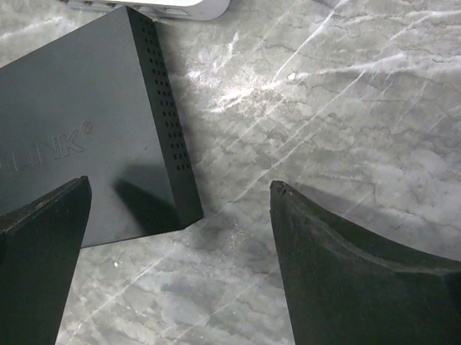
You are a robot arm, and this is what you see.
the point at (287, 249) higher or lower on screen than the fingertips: lower
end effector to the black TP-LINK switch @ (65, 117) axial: 4 cm
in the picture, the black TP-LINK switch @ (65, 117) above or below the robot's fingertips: above
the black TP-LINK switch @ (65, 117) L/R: left
